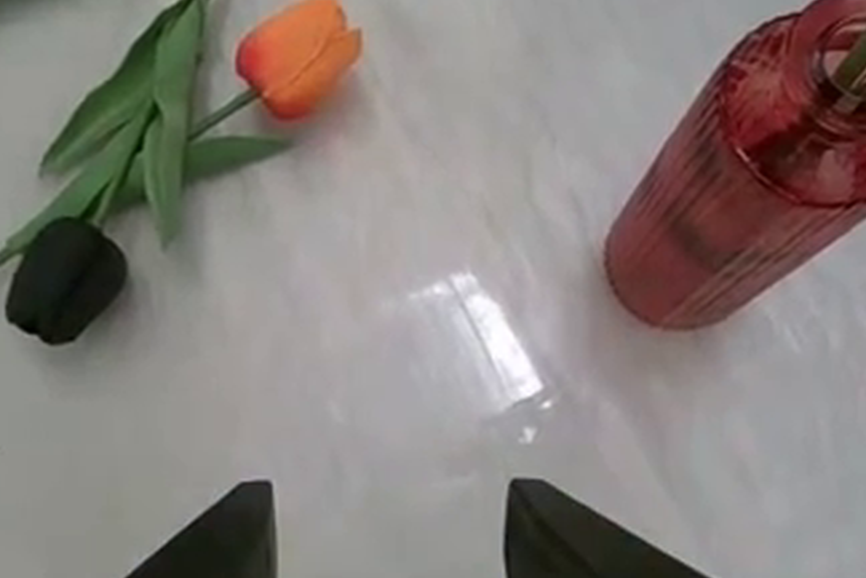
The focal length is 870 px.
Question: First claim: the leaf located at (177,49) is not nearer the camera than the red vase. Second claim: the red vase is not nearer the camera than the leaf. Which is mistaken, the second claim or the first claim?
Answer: The second claim.

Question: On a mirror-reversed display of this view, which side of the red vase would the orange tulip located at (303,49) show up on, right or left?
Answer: Right.

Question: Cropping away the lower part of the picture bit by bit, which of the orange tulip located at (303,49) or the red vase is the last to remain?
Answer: The orange tulip.

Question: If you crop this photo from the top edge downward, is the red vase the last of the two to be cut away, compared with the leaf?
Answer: Yes.

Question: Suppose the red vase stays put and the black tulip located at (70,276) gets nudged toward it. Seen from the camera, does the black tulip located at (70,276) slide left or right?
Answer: Right.

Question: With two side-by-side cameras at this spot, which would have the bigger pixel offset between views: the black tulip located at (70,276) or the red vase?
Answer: The red vase.

